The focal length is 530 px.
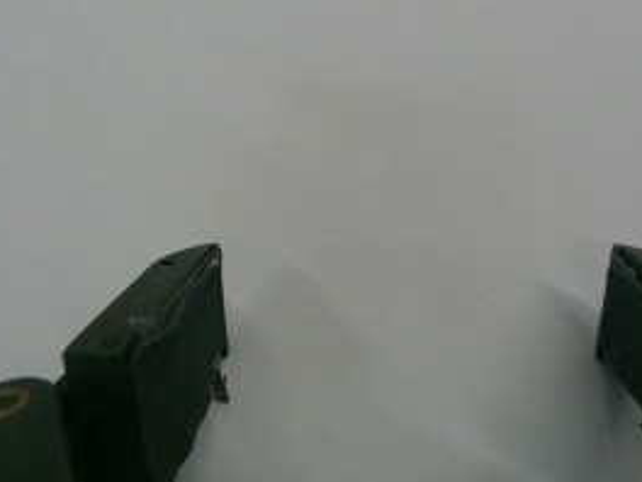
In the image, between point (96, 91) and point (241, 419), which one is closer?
point (241, 419)

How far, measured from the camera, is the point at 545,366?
0.396ft

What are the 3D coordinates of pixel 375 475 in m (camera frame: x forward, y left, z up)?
(0.113, -0.012, -0.051)

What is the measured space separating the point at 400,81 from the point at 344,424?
101 millimetres

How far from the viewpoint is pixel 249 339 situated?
122 millimetres

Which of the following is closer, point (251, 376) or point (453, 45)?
point (251, 376)

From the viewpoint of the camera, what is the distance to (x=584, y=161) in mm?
141

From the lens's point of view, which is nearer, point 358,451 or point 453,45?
point 358,451

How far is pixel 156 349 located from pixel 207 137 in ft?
0.311

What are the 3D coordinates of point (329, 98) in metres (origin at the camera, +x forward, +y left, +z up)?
(0.159, -0.003, 0.042)

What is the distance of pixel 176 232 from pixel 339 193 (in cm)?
4.4

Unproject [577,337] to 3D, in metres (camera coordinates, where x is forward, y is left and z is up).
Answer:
(0.123, -0.062, -0.023)

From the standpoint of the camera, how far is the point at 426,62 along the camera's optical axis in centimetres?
16.4

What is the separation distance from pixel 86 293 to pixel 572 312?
120 mm

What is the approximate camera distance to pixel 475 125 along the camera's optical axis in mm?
152

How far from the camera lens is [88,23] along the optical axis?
0.580ft

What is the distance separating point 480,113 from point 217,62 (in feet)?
0.268

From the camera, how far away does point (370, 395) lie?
12.0cm

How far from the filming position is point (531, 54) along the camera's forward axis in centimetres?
16.3

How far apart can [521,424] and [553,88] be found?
0.100 m

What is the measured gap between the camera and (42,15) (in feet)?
0.587
